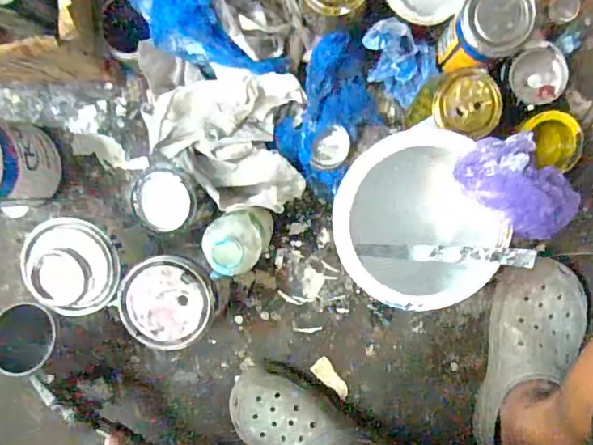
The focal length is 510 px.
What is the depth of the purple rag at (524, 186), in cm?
45.1
